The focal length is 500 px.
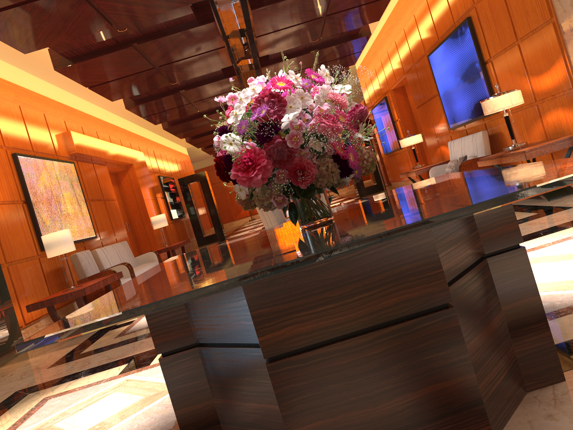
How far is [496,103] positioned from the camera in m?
5.68

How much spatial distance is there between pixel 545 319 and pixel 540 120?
207 inches

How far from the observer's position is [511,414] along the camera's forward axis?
1598mm

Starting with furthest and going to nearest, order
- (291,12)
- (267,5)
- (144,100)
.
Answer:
(144,100) > (291,12) > (267,5)

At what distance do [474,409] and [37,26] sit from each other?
17.6 feet

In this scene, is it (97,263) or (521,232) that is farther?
(97,263)

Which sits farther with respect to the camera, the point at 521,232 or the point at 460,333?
the point at 521,232

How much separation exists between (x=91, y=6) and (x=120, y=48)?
137 cm

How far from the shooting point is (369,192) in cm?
1740

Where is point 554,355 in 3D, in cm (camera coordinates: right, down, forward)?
(92, 55, 171)

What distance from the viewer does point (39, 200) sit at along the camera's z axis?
736 centimetres

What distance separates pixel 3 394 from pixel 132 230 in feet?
28.2

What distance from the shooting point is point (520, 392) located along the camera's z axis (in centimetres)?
167

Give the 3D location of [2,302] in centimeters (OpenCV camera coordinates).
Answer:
(-330, 125, 576)

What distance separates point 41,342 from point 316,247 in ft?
2.25

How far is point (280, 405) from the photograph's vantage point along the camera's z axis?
51.2 inches

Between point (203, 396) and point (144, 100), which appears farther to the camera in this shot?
point (144, 100)

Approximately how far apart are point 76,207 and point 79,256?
1641 mm

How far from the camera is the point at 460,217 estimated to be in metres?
1.16

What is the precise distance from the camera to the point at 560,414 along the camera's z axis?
1530 mm

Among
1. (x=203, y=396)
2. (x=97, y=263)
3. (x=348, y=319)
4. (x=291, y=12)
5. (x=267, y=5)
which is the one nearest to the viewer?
(x=348, y=319)

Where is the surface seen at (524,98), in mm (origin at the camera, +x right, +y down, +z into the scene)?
(3094, -1258, 6444)

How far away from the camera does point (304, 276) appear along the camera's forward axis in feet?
4.26
